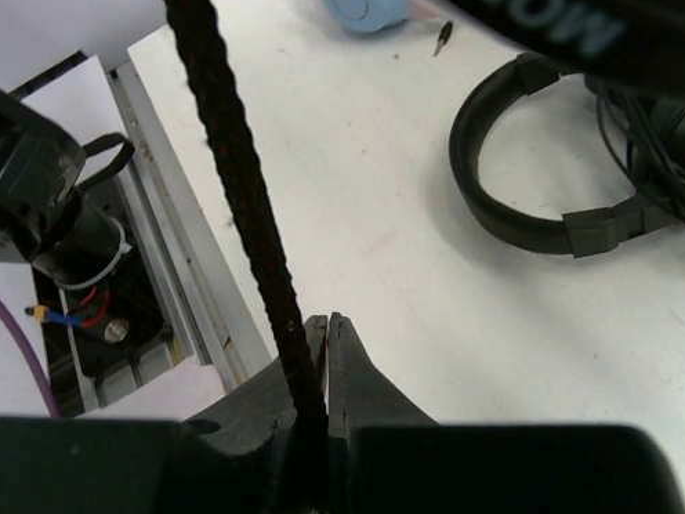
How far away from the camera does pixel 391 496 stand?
0.097ft

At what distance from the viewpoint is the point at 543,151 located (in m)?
0.370

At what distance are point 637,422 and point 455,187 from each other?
0.611 feet

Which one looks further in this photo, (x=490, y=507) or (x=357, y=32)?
(x=357, y=32)

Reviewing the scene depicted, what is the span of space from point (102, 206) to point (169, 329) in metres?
0.150

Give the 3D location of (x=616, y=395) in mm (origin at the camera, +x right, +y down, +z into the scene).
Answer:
(144, 73, 278)

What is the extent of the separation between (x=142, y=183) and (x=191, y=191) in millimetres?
65

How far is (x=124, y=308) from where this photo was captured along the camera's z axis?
404 mm

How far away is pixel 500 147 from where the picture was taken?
0.383 m

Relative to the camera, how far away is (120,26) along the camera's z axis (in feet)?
2.043

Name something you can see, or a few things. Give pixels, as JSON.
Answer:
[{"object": "cable", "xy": [229, 125]}]

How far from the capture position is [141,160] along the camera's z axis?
51.8 cm

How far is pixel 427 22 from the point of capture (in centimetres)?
47.7

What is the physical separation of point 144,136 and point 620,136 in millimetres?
423

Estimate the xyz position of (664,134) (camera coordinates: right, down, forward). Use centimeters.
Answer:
(16.6, -6.3, 27.5)

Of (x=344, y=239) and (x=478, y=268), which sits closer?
(x=478, y=268)

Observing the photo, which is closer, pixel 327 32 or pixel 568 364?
pixel 568 364

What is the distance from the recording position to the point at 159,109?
1.744 ft
